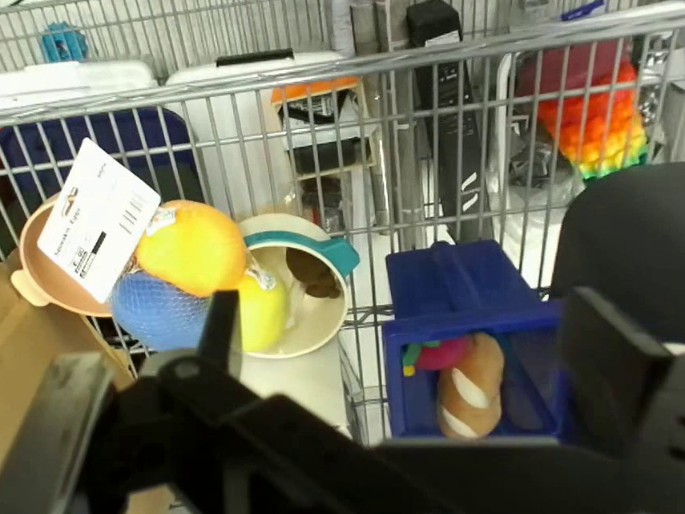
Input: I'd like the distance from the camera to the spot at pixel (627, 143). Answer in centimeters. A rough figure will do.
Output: About 89cm.
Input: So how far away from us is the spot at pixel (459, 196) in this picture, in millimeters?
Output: About 990mm.
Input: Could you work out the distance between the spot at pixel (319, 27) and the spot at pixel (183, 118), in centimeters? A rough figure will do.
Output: About 32cm.
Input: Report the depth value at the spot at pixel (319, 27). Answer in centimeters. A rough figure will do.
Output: About 102cm.
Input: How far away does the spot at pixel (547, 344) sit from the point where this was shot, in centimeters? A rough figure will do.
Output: About 45cm.
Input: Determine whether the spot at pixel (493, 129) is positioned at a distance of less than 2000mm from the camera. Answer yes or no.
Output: Yes.
